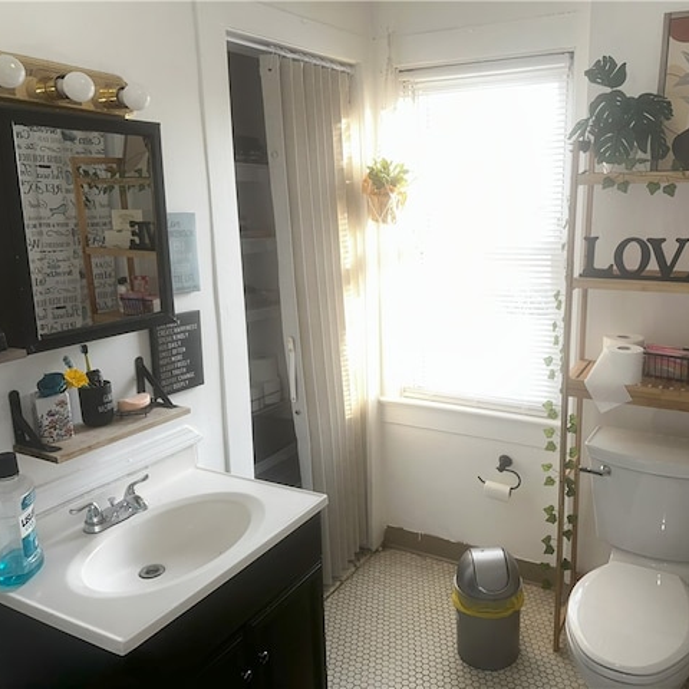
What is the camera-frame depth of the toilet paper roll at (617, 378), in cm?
209.6
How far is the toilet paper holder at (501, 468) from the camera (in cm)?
267.6
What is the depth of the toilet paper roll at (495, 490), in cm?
263.3
